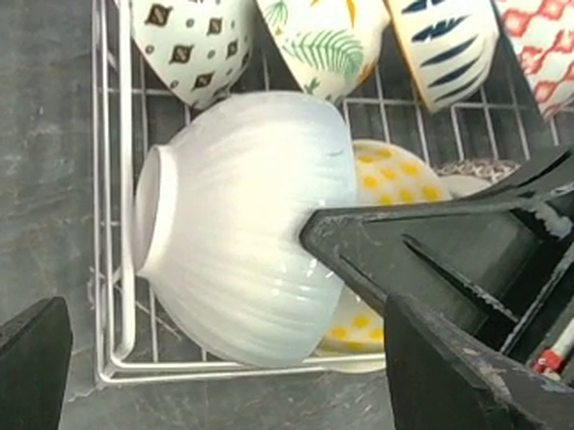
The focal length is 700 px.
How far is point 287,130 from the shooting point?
257mm

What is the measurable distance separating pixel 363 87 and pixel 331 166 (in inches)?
10.81

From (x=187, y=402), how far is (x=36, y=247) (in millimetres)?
127

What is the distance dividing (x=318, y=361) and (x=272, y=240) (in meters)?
0.092

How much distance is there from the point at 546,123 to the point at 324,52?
0.269 meters

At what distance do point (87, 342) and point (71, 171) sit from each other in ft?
0.352

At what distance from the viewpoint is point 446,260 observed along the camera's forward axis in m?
0.252

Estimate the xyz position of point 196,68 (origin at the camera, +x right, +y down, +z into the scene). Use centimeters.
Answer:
(-4.7, -7.5, 35.2)

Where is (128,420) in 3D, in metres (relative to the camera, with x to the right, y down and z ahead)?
(-0.090, 0.116, 0.385)

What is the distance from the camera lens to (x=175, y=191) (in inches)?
10.31

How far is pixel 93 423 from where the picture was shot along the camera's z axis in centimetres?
37.8

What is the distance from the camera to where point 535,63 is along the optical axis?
0.416 metres

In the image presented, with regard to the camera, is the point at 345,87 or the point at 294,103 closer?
the point at 294,103

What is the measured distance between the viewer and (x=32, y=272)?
0.396 m

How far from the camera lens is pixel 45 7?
1.500 feet

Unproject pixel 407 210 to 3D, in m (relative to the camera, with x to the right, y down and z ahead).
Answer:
(0.042, -0.002, 0.247)

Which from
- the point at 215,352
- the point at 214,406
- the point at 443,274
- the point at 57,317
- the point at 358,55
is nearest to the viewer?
the point at 57,317

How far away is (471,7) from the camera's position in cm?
39.2

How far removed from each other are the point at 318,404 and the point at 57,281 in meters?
0.174

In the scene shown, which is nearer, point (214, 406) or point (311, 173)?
point (311, 173)

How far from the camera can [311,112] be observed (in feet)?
0.879

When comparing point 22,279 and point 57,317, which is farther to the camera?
point 22,279

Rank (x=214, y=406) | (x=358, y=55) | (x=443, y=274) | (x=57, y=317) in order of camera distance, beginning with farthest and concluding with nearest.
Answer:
(x=214, y=406), (x=358, y=55), (x=443, y=274), (x=57, y=317)
